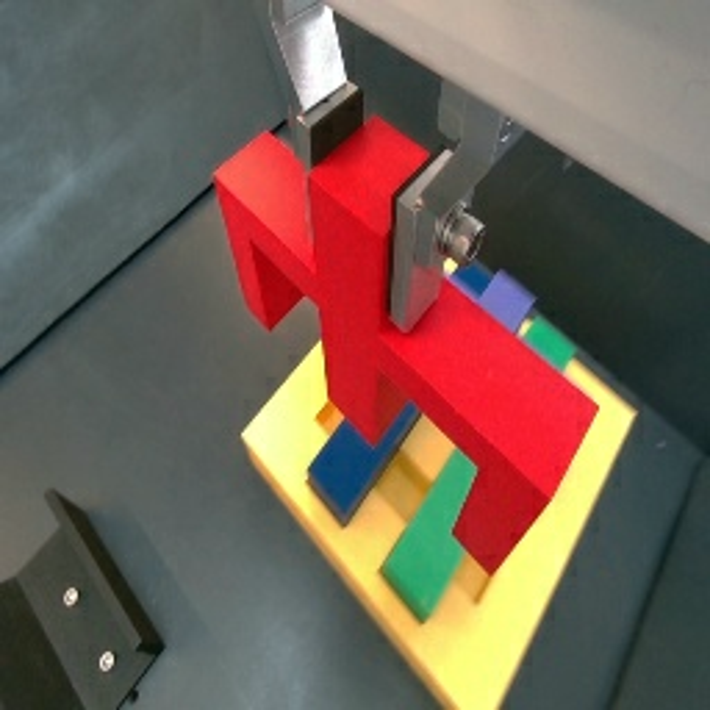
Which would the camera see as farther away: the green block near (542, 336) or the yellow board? The green block
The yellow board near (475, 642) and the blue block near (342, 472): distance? 12.4cm
